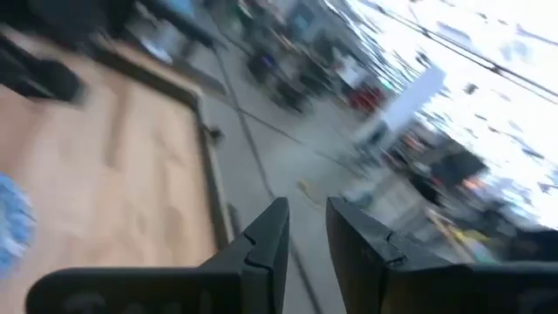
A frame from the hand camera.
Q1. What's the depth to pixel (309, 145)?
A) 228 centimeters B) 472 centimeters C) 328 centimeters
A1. B) 472 centimeters

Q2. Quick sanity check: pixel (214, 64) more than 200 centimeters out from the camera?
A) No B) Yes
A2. B) Yes

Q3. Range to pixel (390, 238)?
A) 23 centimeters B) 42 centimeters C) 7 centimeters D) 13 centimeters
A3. C) 7 centimeters

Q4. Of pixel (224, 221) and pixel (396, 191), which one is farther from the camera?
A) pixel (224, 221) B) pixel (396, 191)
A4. B) pixel (396, 191)

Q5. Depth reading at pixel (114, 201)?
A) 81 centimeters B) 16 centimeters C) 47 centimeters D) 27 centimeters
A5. C) 47 centimeters

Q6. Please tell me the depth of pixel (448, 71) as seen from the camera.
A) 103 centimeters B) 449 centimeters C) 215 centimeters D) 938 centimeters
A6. B) 449 centimeters

